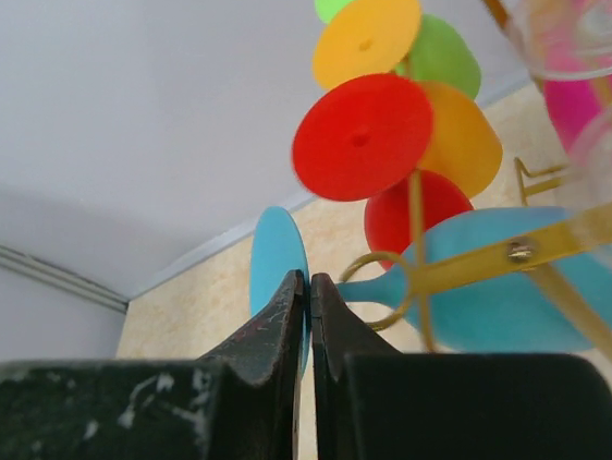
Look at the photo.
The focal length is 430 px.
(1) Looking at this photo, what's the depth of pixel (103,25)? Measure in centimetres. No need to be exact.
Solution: 56
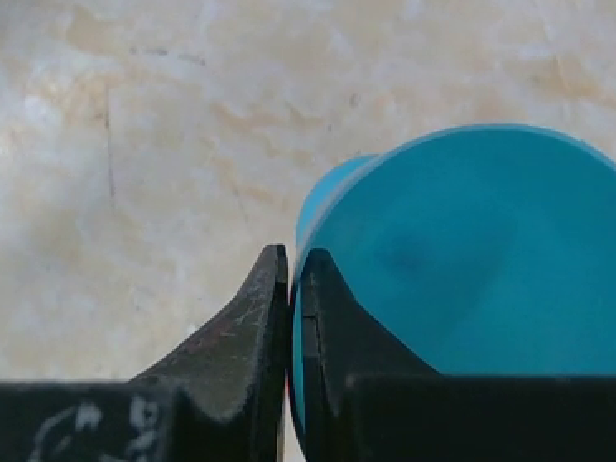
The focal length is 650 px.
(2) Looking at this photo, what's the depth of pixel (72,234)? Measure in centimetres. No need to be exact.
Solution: 40
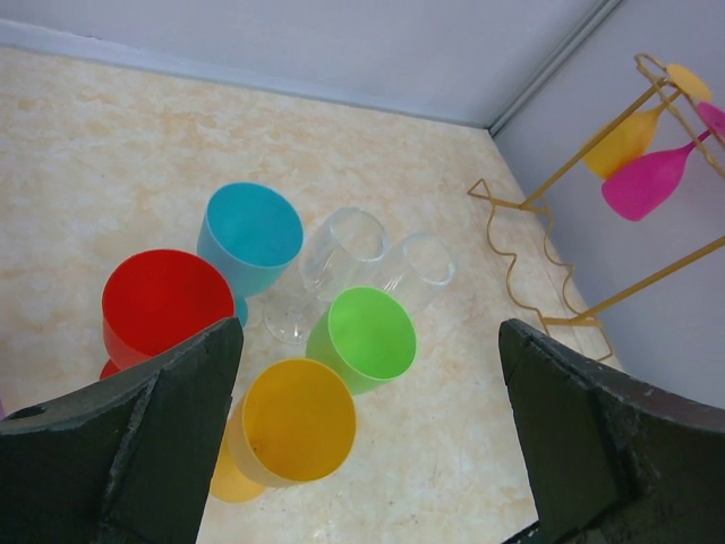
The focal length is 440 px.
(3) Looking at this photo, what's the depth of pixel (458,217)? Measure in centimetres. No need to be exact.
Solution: 78
